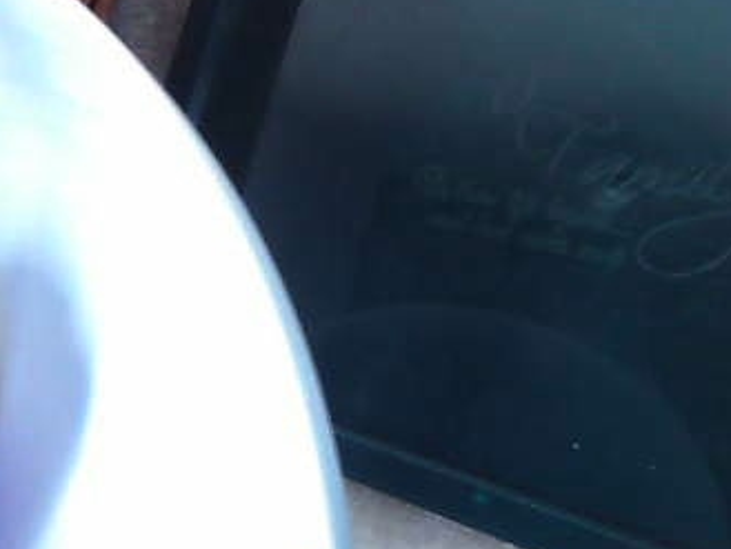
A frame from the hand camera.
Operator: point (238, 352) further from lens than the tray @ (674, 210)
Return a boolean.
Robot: false
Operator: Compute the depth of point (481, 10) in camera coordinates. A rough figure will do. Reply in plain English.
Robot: Approximately 259 millimetres.
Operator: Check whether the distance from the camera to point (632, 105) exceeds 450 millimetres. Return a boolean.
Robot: false
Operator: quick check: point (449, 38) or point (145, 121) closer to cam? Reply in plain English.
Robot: Closer: point (145, 121)
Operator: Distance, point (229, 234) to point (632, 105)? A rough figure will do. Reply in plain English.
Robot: Around 153 millimetres, point to point.
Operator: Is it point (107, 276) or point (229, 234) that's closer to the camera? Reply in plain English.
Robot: That would be point (229, 234).
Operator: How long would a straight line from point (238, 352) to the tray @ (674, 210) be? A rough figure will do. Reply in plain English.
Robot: About 129 millimetres, straight-line.
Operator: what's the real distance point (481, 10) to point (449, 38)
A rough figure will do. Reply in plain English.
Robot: Looks like 10 millimetres.
